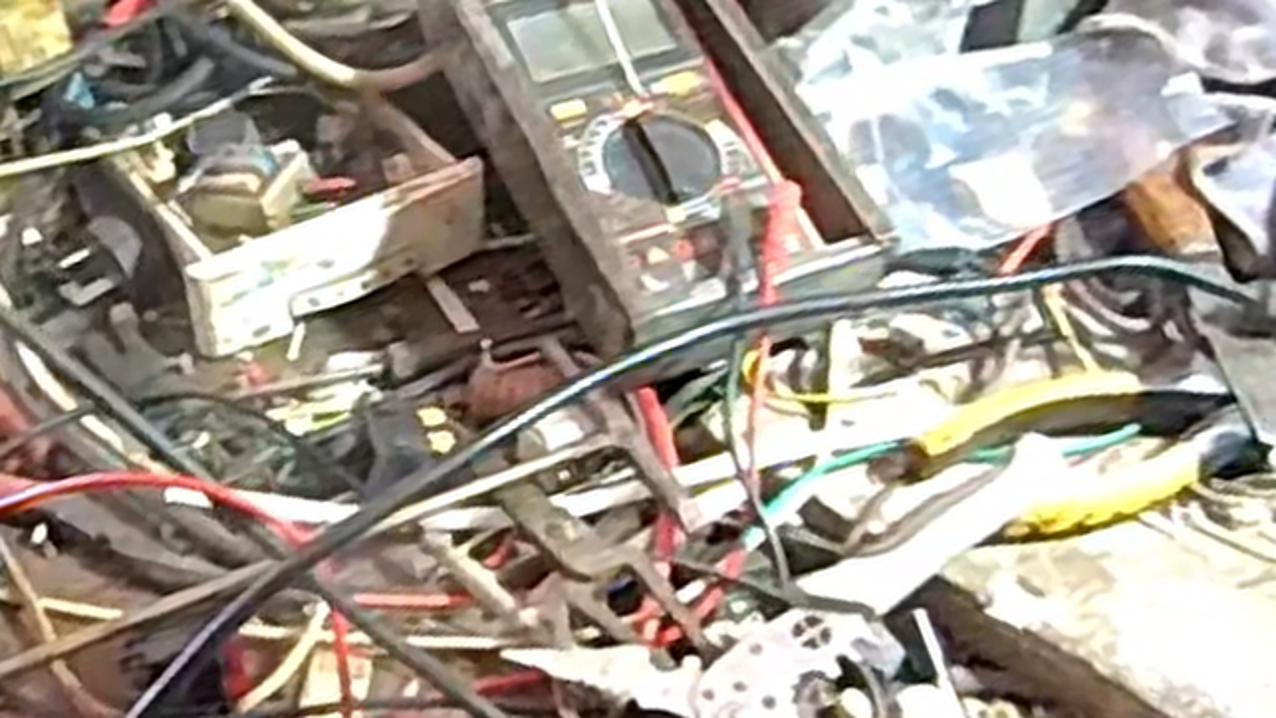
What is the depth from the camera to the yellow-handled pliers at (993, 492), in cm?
48.4
